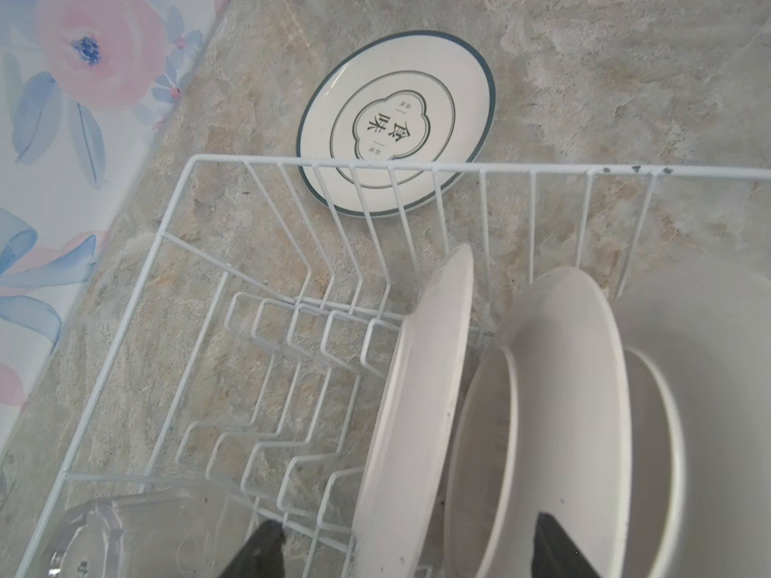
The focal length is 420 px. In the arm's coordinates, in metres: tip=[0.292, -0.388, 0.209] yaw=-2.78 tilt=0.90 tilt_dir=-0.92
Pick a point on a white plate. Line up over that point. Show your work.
White plate: pixel (407, 99)
Spot straight below the gripper: (432, 530)
Gap right in the picture ~ -0.047 m
Gap up in the picture ~ 0.308 m
Picture right, in the arm's axes = (cos(yaw), sin(yaw)) = (cos(-2.78), sin(-2.78)) = (-0.935, -0.354)
Picture up, in the arm's axes = (-sin(yaw), cos(yaw)) = (0.354, -0.935)
Move = gap right * picture right + gap up * picture up = -0.047 * (-0.935, -0.354) + 0.308 * (0.354, -0.935) = (0.153, -0.271) m
Target = tip + move = (0.292, -0.388) + (0.153, -0.271) = (0.445, -0.659) m
Distance to move = sqrt(0.153**2 + (-0.271)**2) = 0.311 m
Lined up already (within 0.02 m)? 0.311 >= 0.02, so no
